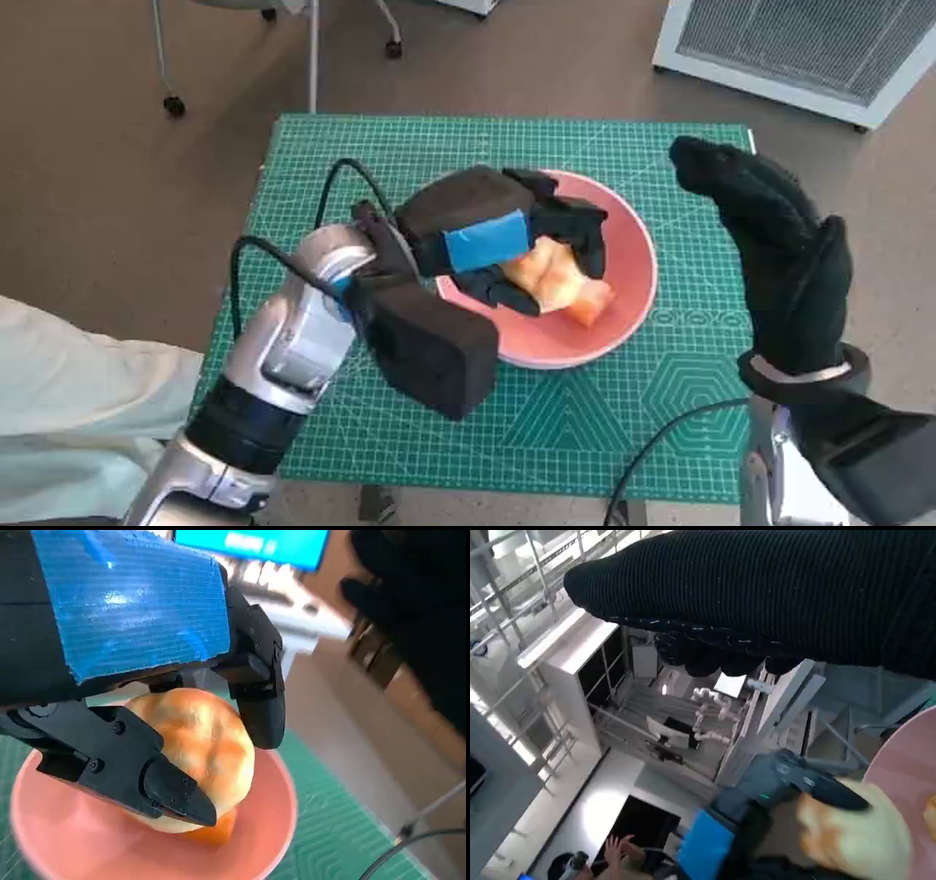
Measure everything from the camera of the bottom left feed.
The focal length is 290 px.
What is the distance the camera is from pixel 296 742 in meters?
0.465

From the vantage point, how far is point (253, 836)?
0.749ft

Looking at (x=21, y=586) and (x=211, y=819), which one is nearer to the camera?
(x=21, y=586)

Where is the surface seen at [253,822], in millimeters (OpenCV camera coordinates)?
(18, 97, 240)

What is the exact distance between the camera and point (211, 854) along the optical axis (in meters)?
0.226

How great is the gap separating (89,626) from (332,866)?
1.054 feet

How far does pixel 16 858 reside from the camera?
0.747 feet

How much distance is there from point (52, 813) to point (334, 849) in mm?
272

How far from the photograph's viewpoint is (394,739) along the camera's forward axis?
216.9 centimetres

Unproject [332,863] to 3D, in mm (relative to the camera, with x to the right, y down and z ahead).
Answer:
(103, 161, 291)

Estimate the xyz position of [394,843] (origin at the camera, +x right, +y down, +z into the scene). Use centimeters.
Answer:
(19.1, 16.1, 33.1)

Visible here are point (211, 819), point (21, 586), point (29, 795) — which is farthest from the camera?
point (29, 795)

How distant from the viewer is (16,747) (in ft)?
1.052

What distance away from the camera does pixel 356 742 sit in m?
2.007

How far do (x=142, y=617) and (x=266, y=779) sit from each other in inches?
8.65

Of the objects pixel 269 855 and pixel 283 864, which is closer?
pixel 269 855

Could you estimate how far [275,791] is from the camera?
0.247 m

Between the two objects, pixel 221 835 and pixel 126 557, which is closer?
pixel 126 557

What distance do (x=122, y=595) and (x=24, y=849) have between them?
17.3 cm

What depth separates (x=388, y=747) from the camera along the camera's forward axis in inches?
80.81

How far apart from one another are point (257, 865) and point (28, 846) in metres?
0.142

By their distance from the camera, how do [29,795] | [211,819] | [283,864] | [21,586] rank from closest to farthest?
1. [21,586]
2. [211,819]
3. [29,795]
4. [283,864]
